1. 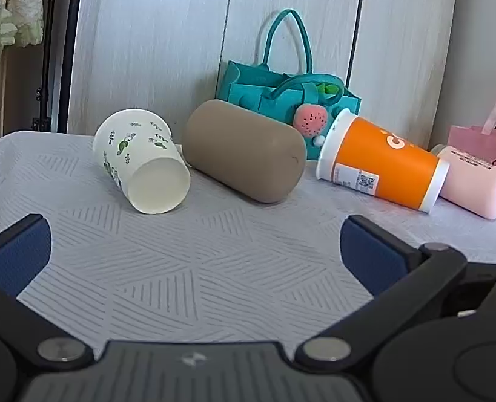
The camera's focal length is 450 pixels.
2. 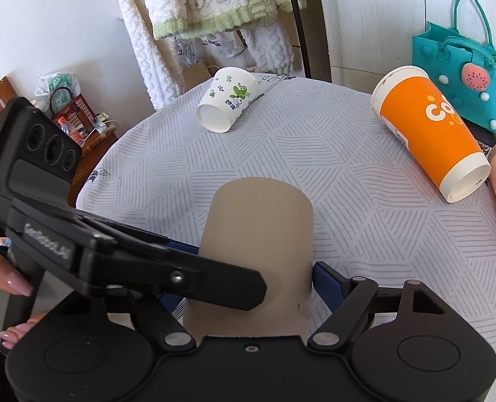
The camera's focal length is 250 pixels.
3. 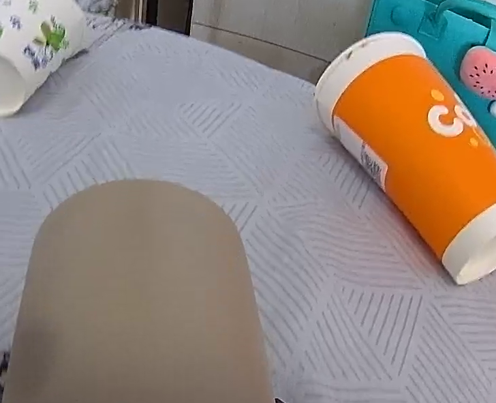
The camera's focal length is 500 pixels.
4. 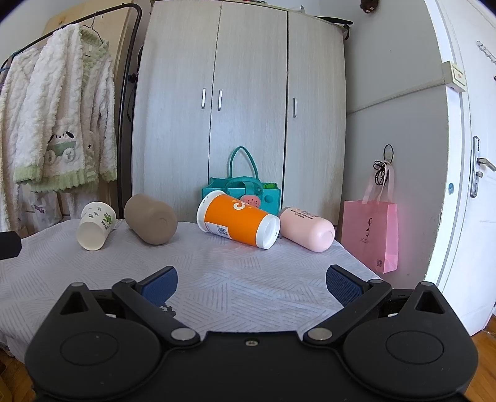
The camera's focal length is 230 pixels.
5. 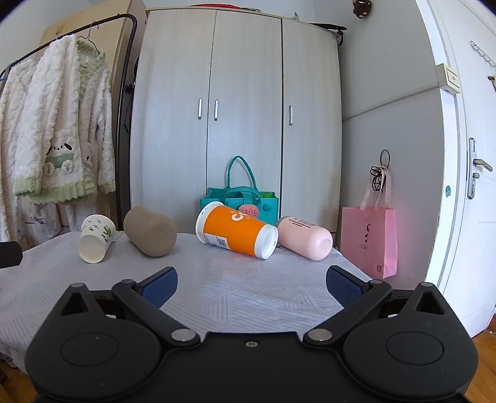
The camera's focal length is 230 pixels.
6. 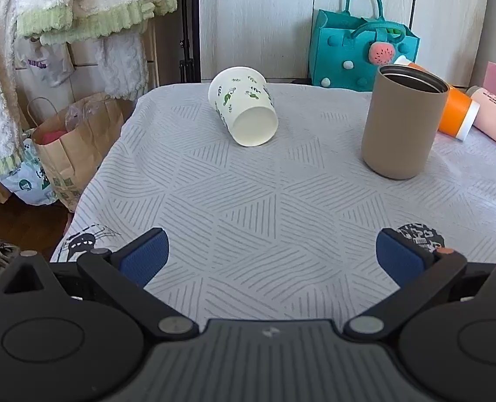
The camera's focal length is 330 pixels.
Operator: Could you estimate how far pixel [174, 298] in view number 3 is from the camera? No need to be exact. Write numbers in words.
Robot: One hundred nine millimetres.
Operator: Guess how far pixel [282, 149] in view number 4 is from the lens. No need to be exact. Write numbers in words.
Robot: One thousand twenty-eight millimetres.
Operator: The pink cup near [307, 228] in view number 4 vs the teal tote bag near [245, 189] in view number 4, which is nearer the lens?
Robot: The pink cup.
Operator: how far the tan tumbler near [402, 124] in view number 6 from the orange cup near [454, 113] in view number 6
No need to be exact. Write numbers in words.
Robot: One hundred fifty-nine millimetres.
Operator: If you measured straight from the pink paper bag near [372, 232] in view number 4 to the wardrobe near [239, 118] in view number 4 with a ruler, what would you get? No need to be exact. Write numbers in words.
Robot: Seven hundred thirty-three millimetres.
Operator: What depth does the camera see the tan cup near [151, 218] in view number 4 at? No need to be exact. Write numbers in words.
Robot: Three hundred forty-one millimetres.
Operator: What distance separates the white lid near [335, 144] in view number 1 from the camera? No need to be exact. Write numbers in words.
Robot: Four hundred sixty-three millimetres.
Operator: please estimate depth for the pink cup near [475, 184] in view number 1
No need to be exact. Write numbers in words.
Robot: Four hundred sixty-eight millimetres.
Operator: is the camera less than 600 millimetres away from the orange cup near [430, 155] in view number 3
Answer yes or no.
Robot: Yes.
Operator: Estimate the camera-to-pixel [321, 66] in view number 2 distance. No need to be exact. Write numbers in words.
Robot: One thousand forty-three millimetres.
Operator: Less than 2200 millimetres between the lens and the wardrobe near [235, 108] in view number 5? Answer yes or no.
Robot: Yes.
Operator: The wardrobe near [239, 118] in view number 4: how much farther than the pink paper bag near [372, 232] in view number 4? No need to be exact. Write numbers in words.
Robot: One hundred fifty millimetres.
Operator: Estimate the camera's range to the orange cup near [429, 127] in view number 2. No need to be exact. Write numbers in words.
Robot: One hundred seventy-four millimetres.
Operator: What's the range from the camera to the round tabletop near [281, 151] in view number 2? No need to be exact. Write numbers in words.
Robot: Two hundred seventy-four millimetres.
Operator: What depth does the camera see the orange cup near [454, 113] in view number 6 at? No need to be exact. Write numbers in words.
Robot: Three hundred forty-seven millimetres.
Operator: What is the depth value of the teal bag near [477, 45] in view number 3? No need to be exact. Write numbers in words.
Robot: Six hundred ten millimetres.
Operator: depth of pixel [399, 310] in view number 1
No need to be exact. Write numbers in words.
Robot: Seventy-six millimetres.
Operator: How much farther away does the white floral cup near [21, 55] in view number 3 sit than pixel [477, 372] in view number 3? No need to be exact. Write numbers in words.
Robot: Forty-six millimetres.
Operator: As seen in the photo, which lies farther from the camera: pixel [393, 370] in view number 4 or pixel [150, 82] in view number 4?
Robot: Pixel [150, 82] in view number 4.
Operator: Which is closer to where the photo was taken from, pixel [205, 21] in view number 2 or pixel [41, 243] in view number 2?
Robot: Pixel [41, 243] in view number 2.
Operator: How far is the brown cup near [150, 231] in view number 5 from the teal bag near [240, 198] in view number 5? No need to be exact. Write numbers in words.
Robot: Five hundred forty-nine millimetres.
